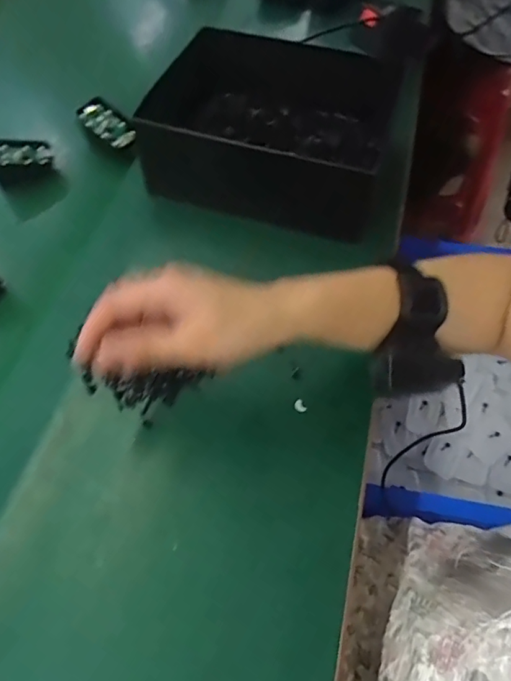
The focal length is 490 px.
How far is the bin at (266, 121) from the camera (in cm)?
51.6
